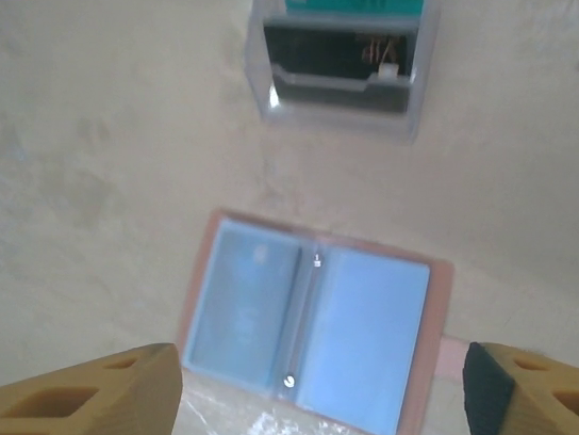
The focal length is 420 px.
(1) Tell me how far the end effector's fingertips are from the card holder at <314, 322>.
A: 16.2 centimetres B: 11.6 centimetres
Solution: A: 16.2 centimetres
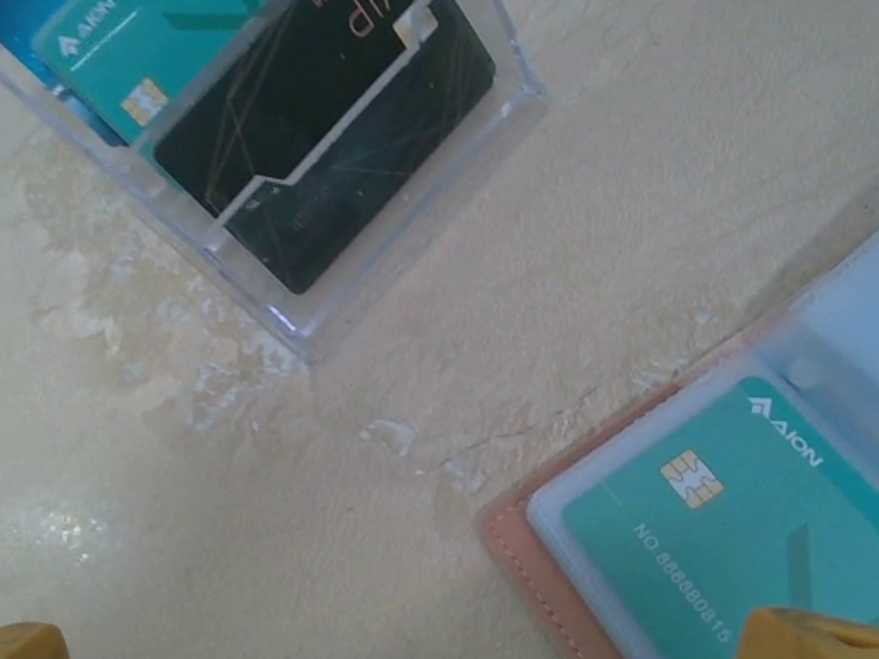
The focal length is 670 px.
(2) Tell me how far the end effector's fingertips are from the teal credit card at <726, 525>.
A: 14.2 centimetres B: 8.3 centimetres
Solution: B: 8.3 centimetres
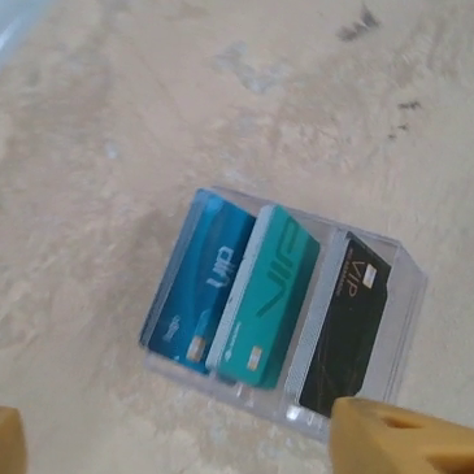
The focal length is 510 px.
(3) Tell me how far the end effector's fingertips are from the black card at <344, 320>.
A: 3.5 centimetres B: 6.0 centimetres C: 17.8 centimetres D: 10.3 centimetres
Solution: C: 17.8 centimetres
